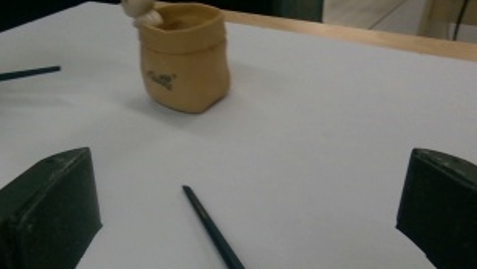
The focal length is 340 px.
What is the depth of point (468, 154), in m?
0.239
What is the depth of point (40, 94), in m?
0.380
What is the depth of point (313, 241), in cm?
19.8
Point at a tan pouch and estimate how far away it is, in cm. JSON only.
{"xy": [182, 45], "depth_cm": 27.2}
